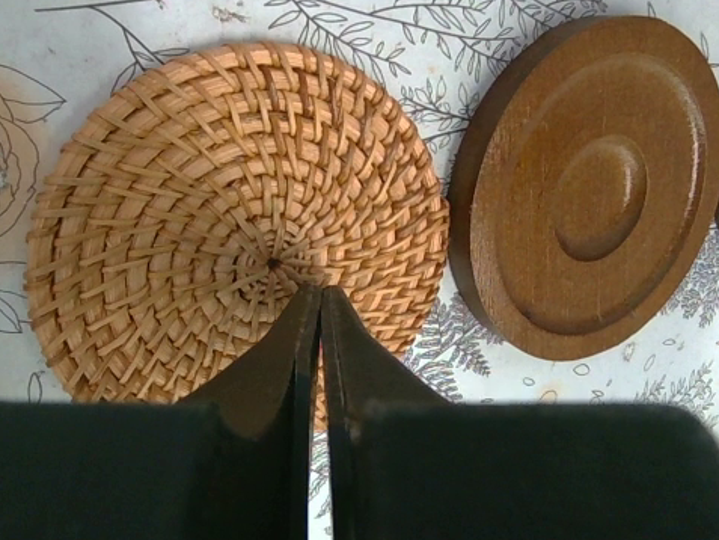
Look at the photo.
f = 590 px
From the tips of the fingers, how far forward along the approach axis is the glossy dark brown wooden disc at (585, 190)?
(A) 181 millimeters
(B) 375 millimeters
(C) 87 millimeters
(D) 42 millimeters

(D)

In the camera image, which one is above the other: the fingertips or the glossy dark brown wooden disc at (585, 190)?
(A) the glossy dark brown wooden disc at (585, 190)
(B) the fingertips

(A)

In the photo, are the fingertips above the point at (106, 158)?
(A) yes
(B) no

(B)

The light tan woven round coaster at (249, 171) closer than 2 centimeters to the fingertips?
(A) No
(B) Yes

(A)

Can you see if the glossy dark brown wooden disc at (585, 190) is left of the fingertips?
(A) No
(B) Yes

(A)

